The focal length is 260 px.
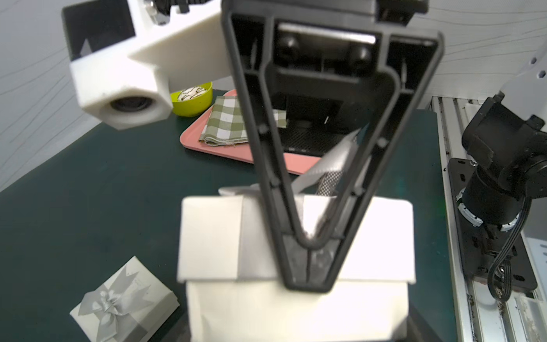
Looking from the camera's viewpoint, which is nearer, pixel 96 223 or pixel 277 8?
pixel 277 8

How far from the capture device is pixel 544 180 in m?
0.232

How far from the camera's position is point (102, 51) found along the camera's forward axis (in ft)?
0.360

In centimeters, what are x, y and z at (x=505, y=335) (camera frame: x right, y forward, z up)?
(23.4, 24.3, -15.5)

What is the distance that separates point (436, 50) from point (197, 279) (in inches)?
3.72

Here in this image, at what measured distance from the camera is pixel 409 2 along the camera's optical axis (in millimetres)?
81

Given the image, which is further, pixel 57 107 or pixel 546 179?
pixel 57 107

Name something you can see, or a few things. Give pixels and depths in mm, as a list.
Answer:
- lid (208, 237): 84 mm
- jewelry box (297, 311): 82 mm
- smaller bow box (123, 311): 281 mm

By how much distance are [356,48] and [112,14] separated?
0.325ft

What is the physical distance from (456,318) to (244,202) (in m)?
0.299

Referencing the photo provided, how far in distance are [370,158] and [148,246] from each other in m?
0.374

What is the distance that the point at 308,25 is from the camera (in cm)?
8.0

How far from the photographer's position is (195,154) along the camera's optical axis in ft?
1.685

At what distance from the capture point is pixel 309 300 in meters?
0.082

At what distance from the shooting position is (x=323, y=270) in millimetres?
79

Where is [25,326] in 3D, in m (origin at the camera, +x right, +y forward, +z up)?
(-0.280, 0.325, -0.166)

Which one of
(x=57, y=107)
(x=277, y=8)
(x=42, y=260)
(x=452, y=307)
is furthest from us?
(x=57, y=107)

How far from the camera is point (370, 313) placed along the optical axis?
0.270 ft
